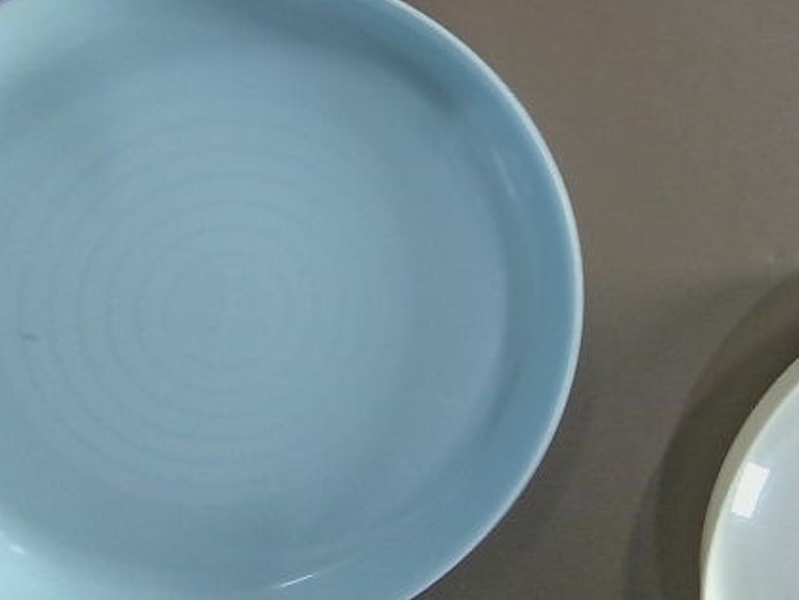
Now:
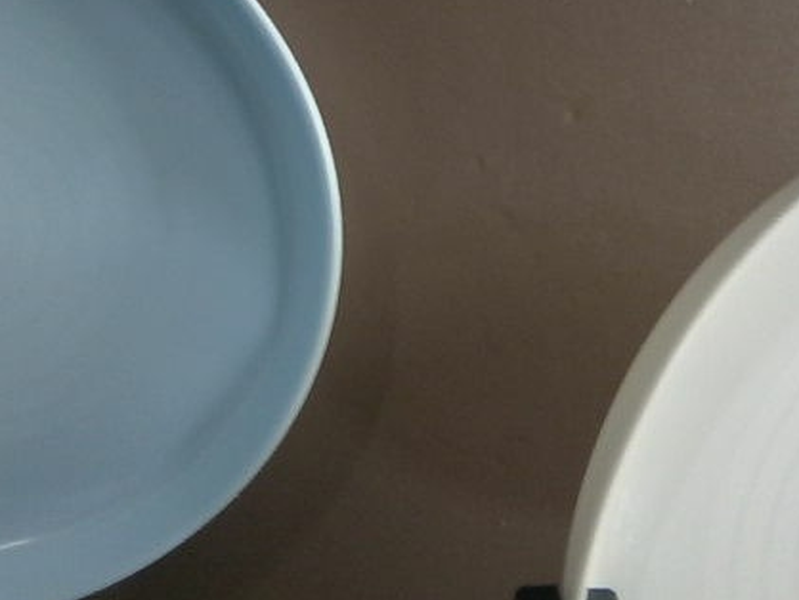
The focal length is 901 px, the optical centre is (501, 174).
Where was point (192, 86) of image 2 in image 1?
[469, 206]
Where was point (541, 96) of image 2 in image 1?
[752, 238]
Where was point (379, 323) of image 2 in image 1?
[583, 420]
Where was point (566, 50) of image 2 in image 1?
[780, 200]
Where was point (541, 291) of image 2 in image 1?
[724, 406]
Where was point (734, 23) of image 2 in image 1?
out of view
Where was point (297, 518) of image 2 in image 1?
[487, 581]
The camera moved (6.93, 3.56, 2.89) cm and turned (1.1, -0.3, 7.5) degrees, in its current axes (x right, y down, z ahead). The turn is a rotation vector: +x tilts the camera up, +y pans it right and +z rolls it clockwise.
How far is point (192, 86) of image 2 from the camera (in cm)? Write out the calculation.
Same point in image 1: (469, 206)
Lens distortion: small
With the camera's turn undone = (469, 206) rotated by (-1.1, 0.3, -7.5) degrees = (479, 227)
Shift in x = 479 - 192 = 287 px
Pixels from centre = 479 - 501 = -22 px
Depth = (focal length * move right - pixels from centre * move ahead) / shift = (901 * 6.93 - (-22) * 2.89) / 287 = (6243.93 - (-63.58)) / 287 = 6307.51 / 287 = 22.0 cm
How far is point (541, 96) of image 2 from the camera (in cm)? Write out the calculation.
Same point in image 1: (752, 238)
Lens distortion: small
With the camera's turn undone = (752, 238) rotated by (-1.1, 0.3, -7.5) degrees = (765, 222)
Shift in x = 765 - 541 = 224 px
Pixels from centre = 765 - 501 = 264 px
Depth = (focal length * move right - pixels from centre * move ahead) / shift = (901 * 6.93 - 264 * 2.89) / 224 = (6243.93 - 762.96) / 224 = 5480.97 / 224 = 24.5 cm
